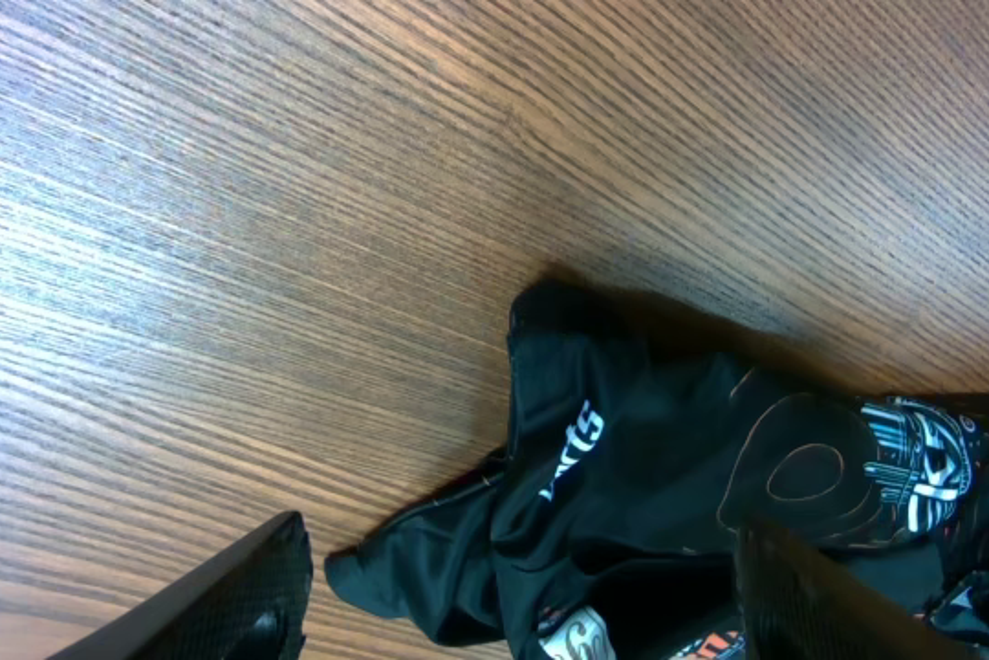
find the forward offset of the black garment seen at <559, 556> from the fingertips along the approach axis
roughly 0.08 meters
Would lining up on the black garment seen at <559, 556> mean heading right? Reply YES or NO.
YES
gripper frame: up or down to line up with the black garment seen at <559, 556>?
down
